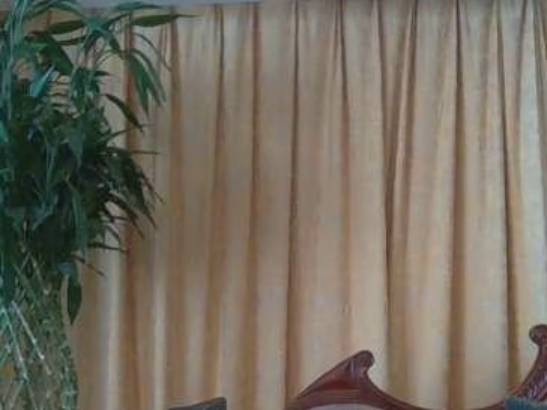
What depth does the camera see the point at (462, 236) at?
About 234 centimeters from the camera.

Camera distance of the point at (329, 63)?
Somewhere near 257 centimeters.

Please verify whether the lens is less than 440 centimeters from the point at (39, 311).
Yes.

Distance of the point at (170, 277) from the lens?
Close to 248 centimeters.

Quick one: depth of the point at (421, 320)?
Approximately 230 centimeters.

